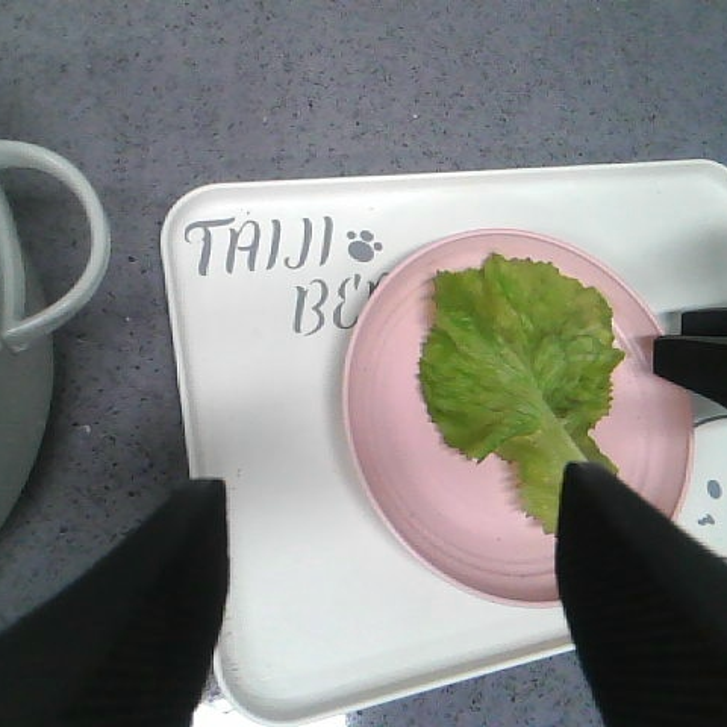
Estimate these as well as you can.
Lateral shift needed to align the end effector with the tray at <338, 624>? Reply in plain English.
It comes to 2.0 cm to the left.
how far forward must the claw go to be level with the pink plate at <449, 506>
Reply in plain English.
I'd say 22.2 cm.
Gripper-frame vertical error to the tray at <338, 624>? Reply in plain English.
18.5 cm down in the tool frame.
Tell me the sideways distance I'd have to cover to line up with the pink plate at <449, 506>. Reply in plain English.
That's 3.5 cm to the right.
How far ahead along the tool axis is the tray at <338, 624> from the TCP? Reply in plain English.
Roughly 17.5 cm.
